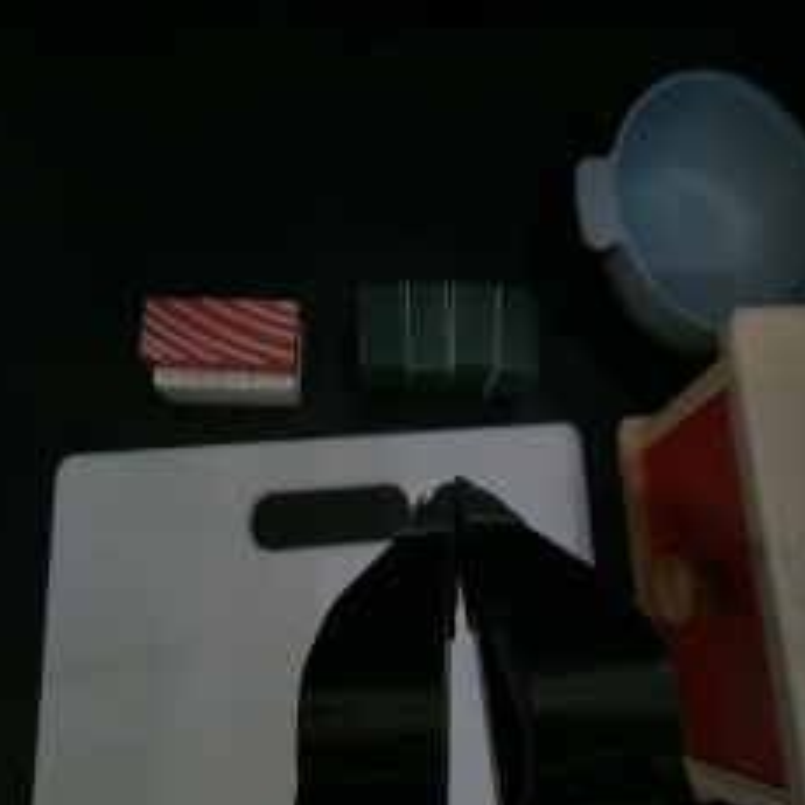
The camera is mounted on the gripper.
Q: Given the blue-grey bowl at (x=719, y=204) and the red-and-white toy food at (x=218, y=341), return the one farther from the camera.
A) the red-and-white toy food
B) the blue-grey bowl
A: B) the blue-grey bowl
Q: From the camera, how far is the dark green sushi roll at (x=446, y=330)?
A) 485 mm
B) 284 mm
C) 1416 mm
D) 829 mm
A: B) 284 mm
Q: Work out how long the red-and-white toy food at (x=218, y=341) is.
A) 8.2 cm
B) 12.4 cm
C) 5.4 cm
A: A) 8.2 cm
